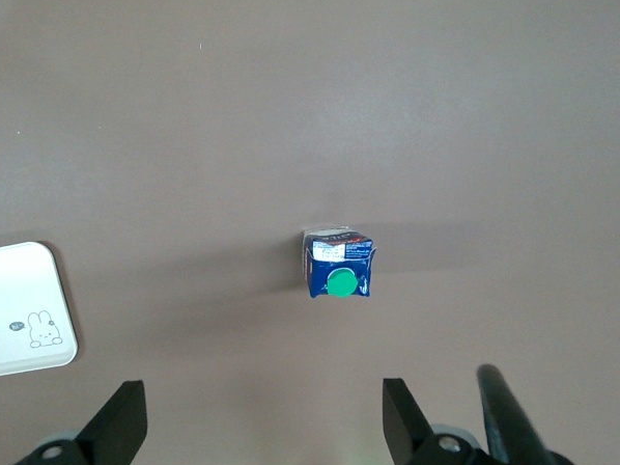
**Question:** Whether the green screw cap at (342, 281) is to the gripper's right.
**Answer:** Yes

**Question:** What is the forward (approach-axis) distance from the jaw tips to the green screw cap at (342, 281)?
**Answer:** 278 mm

